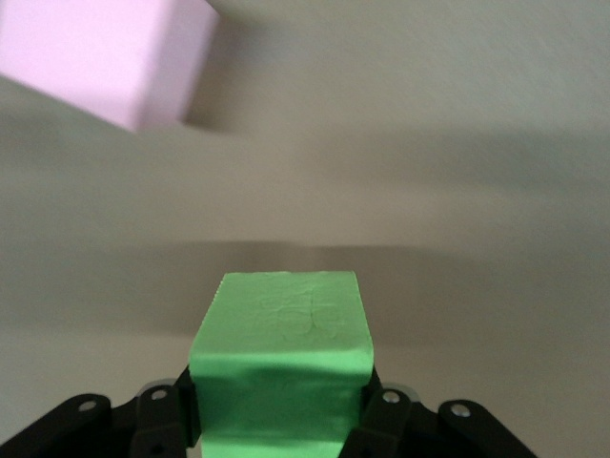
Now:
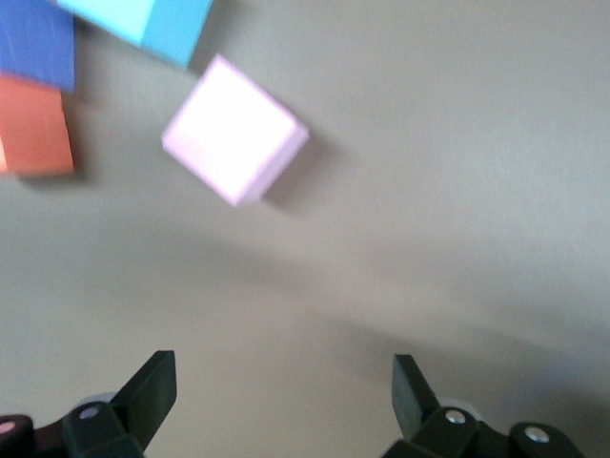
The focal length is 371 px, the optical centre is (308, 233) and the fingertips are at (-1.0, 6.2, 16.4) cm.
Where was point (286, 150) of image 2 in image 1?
[185, 31]
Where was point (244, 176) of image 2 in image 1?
[129, 75]
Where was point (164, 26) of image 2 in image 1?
out of view
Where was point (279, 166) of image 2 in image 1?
[191, 63]
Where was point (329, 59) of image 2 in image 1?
out of view
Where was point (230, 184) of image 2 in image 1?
[111, 95]
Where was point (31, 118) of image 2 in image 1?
out of view
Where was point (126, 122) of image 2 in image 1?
out of view
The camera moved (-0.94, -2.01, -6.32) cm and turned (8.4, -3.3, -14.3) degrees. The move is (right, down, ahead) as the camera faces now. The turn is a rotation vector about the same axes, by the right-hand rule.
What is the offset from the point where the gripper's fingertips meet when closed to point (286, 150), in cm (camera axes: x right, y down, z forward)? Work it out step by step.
Match in image 1: (185, 31)
Lens distortion: small
With the camera's turn undone = (185, 31) rotated by (-8.4, 3.3, 14.3) degrees = (258, 79)
Disparity in y = 79 - 150 = -71 px
Pixels from centre = 79 - 233 = -154 px
Depth = (focal length * move down - pixels from centre * move ahead) / disparity = (371 * (-2.01) - (-154) * (-6.32)) / (-71) = (-745.71 - 973.28) / (-71) = -1718.99 / (-71) = 24.2 cm
Right of the camera = (x - centre x) * depth / focal length = (286 - 308) * 24.2 / 371 = -1.4 cm
Down from the camera = (y - centre y) * depth / focal length = (150 - 233) * 24.2 / 371 = -5.4 cm
Offset = (right, down, depth) - fingertips = (-1.4, -5.4, 24.2) - (-1.0, 6.2, 16.4) = (-0.4, -11.6, 7.8) cm
Between the fingers? no
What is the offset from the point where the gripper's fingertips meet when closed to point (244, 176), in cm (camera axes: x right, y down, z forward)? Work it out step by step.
Match in image 1: (129, 75)
Lens distortion: small
With the camera's turn undone = (129, 75) rotated by (-8.4, 3.3, 14.3) degrees = (198, 105)
Disparity in y = 105 - 176 = -71 px
Pixels from centre = 105 - 233 = -128 px
Depth = (focal length * move down - pixels from centre * move ahead) / disparity = (371 * (-2.01) - (-128) * (-6.32)) / (-71) = (-745.71 - 808.96) / (-71) = -1554.67 / (-71) = 21.9 cm
Right of the camera = (x - centre x) * depth / focal length = (244 - 308) * 21.9 / 371 = -3.8 cm
Down from the camera = (y - centre y) * depth / focal length = (176 - 233) * 21.9 / 371 = -3.4 cm
Offset = (right, down, depth) - fingertips = (-3.8, -3.4, 21.9) - (-1.0, 6.2, 16.4) = (-2.8, -9.6, 5.5) cm
Between the fingers? no
